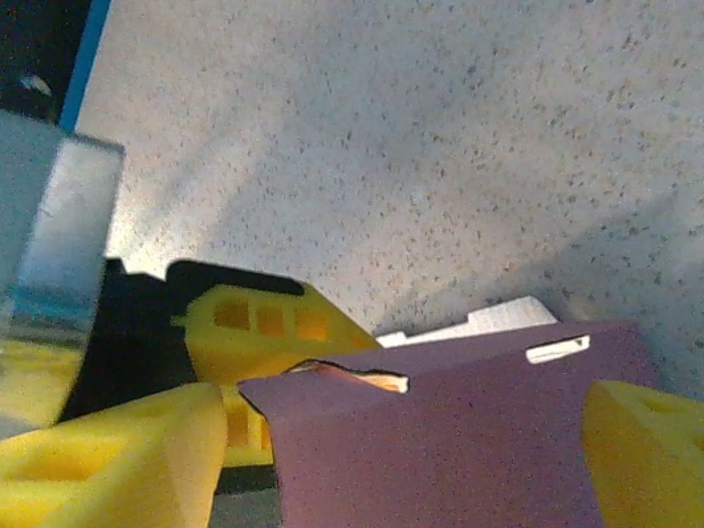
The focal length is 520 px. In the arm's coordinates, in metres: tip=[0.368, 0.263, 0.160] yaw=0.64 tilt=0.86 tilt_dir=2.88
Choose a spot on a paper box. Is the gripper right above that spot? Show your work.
Paper box: pixel (476, 447)
Spot straight below the gripper: (489, 383)
Error right in the image ≈ -0.002 m
Error up in the image ≈ -0.013 m
Image right, in the arm's axes = (cos(yaw), sin(yaw)) = (cos(0.64), sin(0.64)) = (0.802, 0.597)
Image up, in the arm's axes = (-sin(yaw), cos(yaw)) = (-0.597, 0.802)
Move = error right × image right + error up × image up = -0.002 × (0.802, 0.597) + (-0.013) × (-0.597, 0.802) = (0.006, -0.012) m
Goal = tip + move = (0.368, 0.263) + (0.006, -0.012) = (0.374, 0.251) m
Distance to move = √(0.006² + (-0.012)²) = 0.013 m
Lined up (within 0.02 m)? 0.013 < 0.02, so yes
